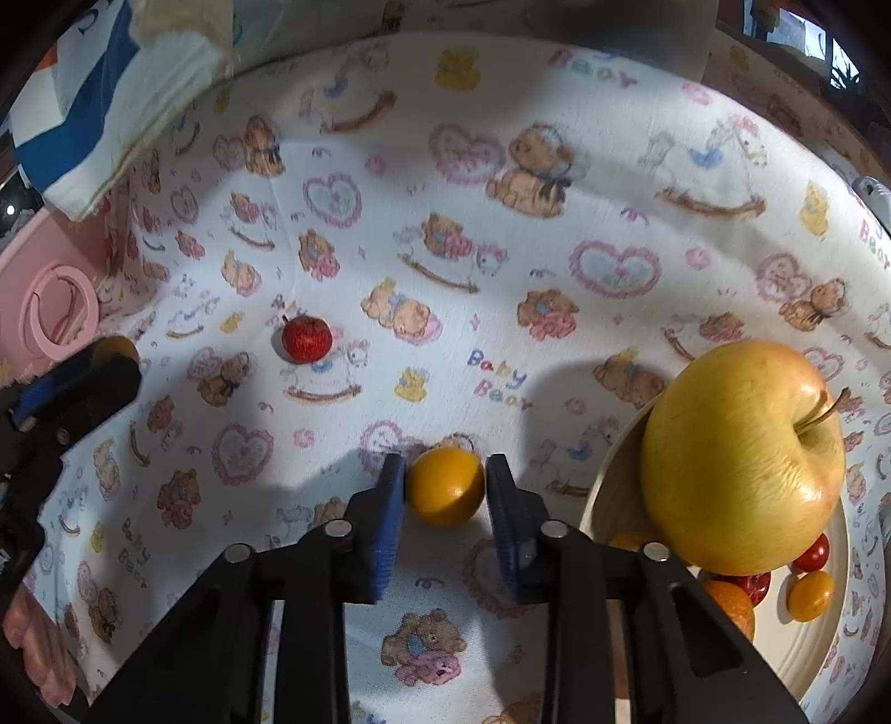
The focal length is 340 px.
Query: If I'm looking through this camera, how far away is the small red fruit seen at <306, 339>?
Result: 15.6 cm
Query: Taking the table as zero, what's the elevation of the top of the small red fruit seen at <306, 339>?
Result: 2.1 cm
